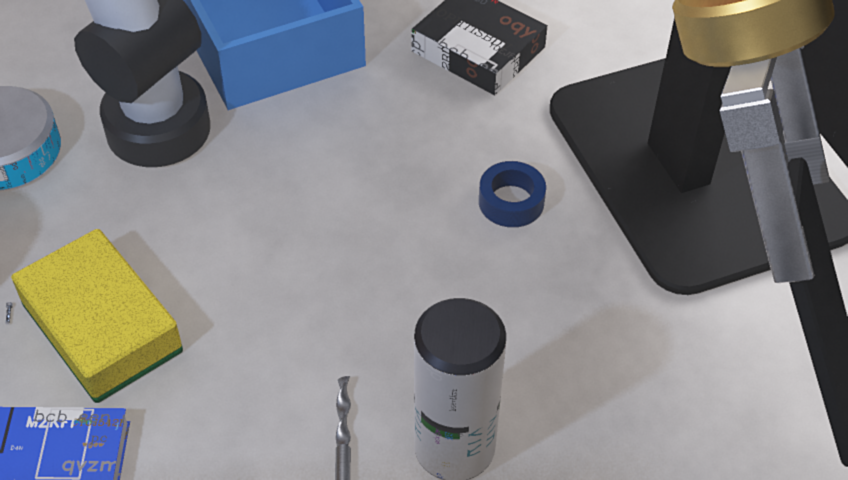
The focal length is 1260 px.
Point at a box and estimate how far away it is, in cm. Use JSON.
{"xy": [479, 41], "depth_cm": 102.8}
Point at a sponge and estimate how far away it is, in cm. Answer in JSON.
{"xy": [98, 314], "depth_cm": 84.5}
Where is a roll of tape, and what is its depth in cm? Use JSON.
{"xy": [508, 209], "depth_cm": 92.6}
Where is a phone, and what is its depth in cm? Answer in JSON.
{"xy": [822, 309], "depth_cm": 62.8}
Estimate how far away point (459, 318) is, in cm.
72.4
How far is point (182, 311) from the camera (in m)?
0.89
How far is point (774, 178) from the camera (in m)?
0.57
